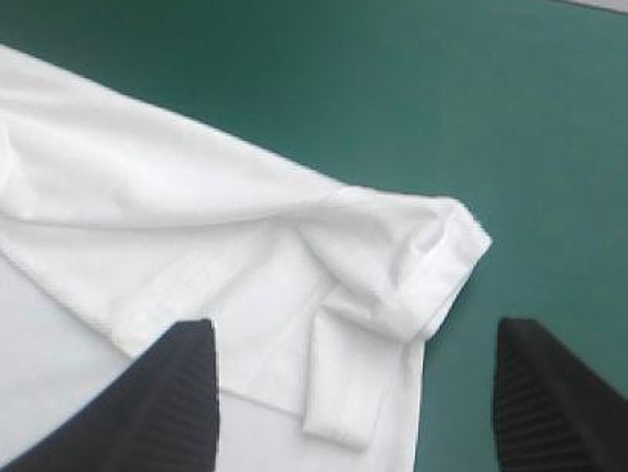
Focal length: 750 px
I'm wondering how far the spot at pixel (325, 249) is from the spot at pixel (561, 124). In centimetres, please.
Looks like 19.6 centimetres.
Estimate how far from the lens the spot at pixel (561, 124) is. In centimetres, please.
Its depth is about 52.9 centimetres.
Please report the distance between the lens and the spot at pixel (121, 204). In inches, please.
It's about 19.6 inches away.
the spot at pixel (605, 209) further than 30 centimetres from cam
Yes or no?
Yes
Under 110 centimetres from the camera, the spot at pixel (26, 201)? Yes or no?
Yes
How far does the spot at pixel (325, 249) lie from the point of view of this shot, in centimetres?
48.3 centimetres.
